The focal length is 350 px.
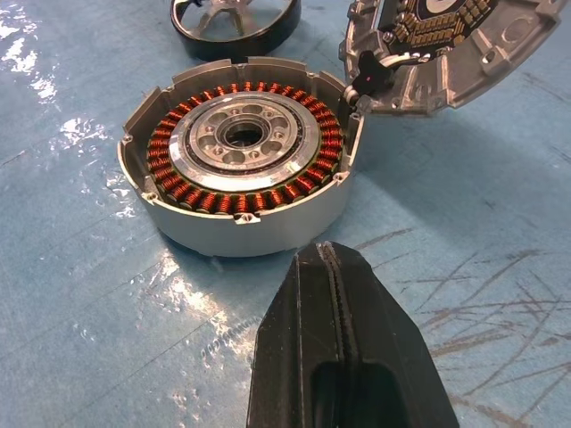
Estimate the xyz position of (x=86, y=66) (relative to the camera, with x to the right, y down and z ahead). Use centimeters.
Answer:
(-13.1, -9.9, 23.4)

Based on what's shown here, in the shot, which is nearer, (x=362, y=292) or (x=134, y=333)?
(x=362, y=292)

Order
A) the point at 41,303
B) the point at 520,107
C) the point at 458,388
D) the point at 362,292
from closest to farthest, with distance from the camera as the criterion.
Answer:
the point at 362,292
the point at 458,388
the point at 41,303
the point at 520,107

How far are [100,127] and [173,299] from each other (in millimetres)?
118

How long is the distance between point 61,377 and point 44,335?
1.8 cm

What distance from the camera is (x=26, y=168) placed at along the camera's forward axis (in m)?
0.177

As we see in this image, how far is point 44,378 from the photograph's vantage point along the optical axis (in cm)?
11.8

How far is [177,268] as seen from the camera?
0.140 m

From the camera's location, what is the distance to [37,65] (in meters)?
0.236

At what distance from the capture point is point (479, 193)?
15.7 cm

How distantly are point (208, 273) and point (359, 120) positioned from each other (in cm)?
8.6

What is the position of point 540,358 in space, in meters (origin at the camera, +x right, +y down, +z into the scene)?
(0.085, 0.048, 0.115)

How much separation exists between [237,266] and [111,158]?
3.72 inches

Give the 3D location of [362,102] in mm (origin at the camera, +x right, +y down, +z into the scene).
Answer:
(32, -44, 140)

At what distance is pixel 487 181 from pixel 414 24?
77 mm

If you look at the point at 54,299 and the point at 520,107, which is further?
the point at 520,107

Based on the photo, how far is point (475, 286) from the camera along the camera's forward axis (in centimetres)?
13.1

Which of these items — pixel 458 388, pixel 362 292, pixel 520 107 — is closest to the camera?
pixel 362 292

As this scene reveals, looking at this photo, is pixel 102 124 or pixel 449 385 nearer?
pixel 449 385

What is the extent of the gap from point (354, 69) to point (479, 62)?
0.184 feet

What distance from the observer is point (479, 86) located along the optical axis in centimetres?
10.3

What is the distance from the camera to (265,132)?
147 mm

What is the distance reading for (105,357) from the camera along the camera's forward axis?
12.1 cm
